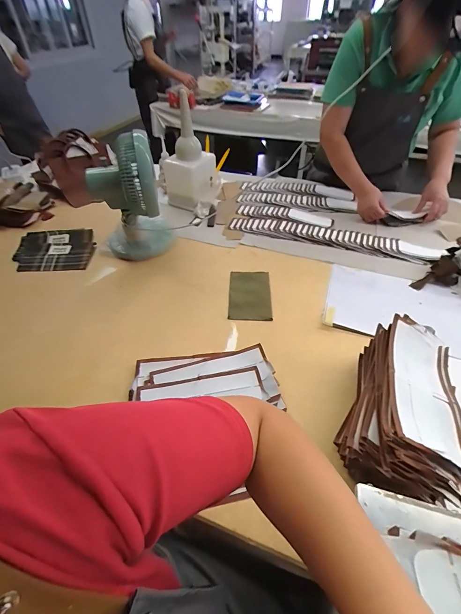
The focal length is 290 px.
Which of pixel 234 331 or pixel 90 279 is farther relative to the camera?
pixel 90 279

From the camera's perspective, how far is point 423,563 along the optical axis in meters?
0.295

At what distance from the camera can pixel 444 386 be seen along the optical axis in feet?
1.531

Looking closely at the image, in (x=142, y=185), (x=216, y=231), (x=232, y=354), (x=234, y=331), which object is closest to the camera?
(x=232, y=354)

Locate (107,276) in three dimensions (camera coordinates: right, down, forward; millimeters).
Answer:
(-374, -91, 889)

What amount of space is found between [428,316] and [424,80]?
0.705m

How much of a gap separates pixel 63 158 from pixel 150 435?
1.412 metres

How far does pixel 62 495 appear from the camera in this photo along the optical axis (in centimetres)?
14.5

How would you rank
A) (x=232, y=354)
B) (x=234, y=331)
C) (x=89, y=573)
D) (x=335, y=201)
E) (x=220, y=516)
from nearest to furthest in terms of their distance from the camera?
(x=89, y=573) → (x=220, y=516) → (x=232, y=354) → (x=234, y=331) → (x=335, y=201)

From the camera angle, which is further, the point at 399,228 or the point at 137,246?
the point at 399,228

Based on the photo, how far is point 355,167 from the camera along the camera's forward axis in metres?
1.044

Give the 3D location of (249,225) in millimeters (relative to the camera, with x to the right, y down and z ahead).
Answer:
(68, -288, 1033)

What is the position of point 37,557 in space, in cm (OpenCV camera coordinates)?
(-8.9, 11.5, 13.5)

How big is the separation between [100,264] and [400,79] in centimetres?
105.9

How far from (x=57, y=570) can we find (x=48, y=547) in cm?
1.3

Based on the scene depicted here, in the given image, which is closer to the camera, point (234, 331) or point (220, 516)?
point (220, 516)

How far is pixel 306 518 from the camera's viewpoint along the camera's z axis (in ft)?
0.766

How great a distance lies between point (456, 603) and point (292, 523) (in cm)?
19.3

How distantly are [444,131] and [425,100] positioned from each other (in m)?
0.187

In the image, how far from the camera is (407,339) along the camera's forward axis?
1.659ft

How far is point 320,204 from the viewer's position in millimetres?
1136

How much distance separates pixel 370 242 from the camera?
36.89 inches

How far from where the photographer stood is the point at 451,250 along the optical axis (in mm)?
858
